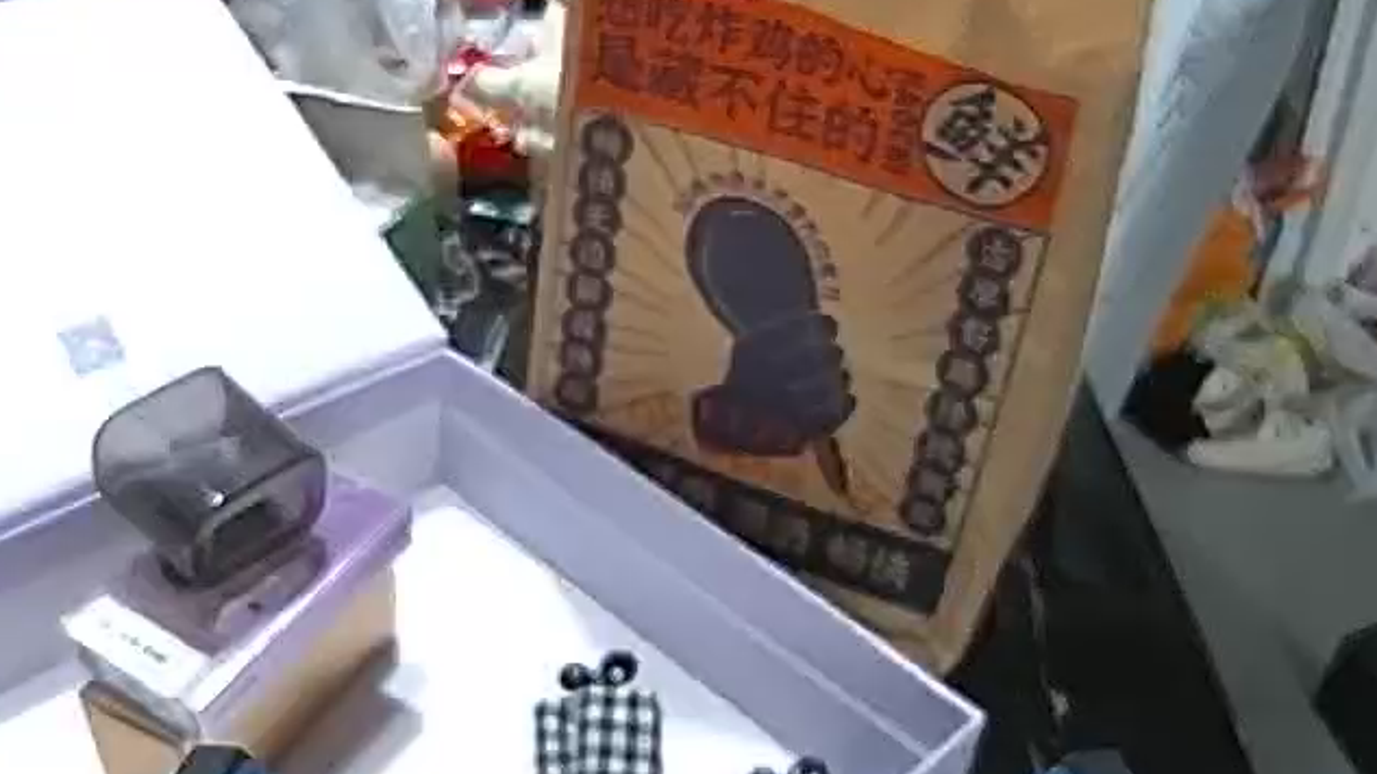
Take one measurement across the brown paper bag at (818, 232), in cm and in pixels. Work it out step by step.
Actual size ≈ 15.5 cm
Edges: (551, 178), (1092, 289)
Size in the image = √((1092 - 551)² + (289 - 178)²) = 552 px
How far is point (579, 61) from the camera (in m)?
0.361
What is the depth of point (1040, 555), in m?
0.465
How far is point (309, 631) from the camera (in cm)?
33.1
